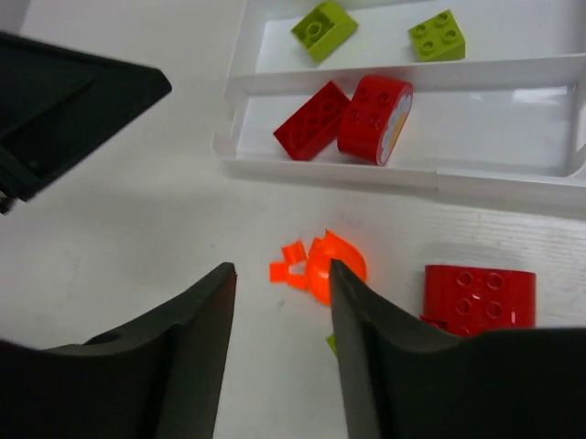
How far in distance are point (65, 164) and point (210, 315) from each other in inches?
3.81

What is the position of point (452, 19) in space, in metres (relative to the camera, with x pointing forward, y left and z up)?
(0.257, -0.114, 0.146)

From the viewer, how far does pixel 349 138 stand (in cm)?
25.7

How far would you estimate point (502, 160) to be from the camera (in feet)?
0.808

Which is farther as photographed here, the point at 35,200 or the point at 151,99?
the point at 35,200

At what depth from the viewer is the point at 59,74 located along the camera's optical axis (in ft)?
0.487

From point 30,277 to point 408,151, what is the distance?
17.77 inches

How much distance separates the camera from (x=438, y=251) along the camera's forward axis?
255 millimetres

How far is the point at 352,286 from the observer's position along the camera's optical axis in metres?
0.112

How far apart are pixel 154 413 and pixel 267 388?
0.790ft

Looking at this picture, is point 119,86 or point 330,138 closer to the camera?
point 119,86

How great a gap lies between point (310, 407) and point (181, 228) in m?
0.198

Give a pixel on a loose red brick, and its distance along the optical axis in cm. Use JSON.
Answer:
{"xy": [478, 294], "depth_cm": 20.6}

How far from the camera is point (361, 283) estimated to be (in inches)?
4.56

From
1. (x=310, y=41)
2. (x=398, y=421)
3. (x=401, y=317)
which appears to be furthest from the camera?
(x=310, y=41)

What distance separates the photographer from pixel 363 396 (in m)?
0.078

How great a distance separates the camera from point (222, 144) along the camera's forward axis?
319 mm

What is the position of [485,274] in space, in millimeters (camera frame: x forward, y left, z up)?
(207, -110, -30)
